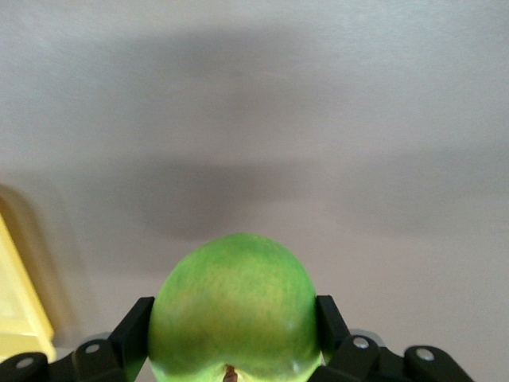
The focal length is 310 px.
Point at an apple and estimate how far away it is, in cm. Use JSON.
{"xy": [234, 316], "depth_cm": 11.3}
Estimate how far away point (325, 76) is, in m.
0.242
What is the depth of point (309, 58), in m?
0.237
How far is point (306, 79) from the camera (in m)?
0.245
